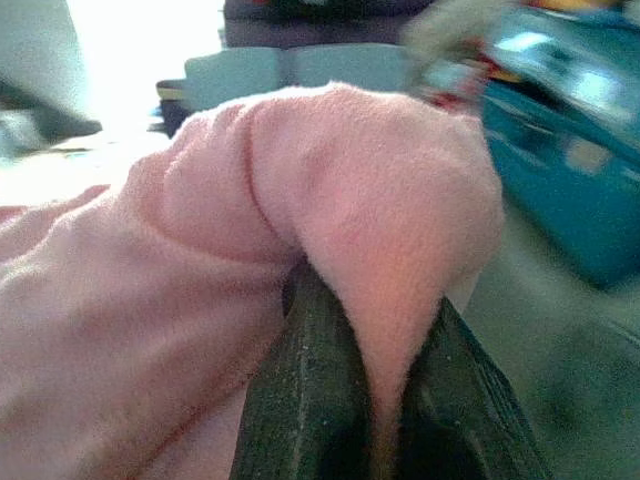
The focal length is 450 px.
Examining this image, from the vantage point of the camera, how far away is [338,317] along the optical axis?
66mm

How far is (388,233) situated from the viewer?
66 mm

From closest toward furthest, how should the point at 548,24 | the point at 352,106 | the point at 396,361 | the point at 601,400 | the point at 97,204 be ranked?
the point at 396,361, the point at 352,106, the point at 97,204, the point at 601,400, the point at 548,24

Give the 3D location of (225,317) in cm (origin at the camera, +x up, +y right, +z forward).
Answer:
(-1.6, -2.0, 9.5)

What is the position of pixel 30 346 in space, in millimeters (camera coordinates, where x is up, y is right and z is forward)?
(-22, -59, 93)

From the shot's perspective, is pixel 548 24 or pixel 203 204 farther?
pixel 548 24

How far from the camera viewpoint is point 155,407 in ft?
0.28

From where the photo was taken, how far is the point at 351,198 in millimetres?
72

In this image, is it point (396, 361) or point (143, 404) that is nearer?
point (396, 361)

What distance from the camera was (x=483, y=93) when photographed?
0.98m

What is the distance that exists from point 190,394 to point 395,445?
4.4cm

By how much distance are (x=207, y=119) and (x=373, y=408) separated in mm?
79

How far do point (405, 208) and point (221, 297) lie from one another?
47mm

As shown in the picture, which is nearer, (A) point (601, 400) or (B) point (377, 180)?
(B) point (377, 180)

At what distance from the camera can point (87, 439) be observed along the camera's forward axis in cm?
8.3

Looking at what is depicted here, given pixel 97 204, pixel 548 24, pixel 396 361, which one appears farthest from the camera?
pixel 548 24

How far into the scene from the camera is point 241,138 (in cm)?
9.5

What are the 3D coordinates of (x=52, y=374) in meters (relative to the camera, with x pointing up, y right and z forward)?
(-0.027, -0.053, 0.090)

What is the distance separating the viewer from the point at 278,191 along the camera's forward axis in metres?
0.09

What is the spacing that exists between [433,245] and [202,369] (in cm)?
5.3

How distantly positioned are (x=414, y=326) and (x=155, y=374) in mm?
54

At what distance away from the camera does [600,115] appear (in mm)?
592
